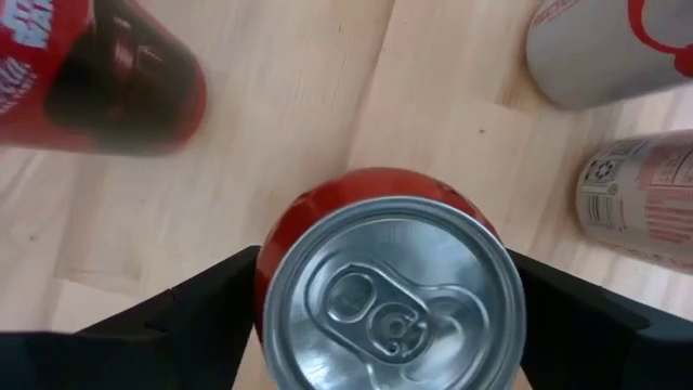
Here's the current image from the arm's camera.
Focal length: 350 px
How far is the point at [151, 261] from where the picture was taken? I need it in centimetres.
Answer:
19.3
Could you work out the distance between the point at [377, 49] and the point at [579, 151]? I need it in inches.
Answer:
5.0
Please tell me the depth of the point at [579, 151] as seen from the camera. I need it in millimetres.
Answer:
195
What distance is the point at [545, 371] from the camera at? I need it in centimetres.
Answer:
8.0
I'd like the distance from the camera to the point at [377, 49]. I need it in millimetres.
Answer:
188
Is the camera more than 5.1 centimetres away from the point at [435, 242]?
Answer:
Yes
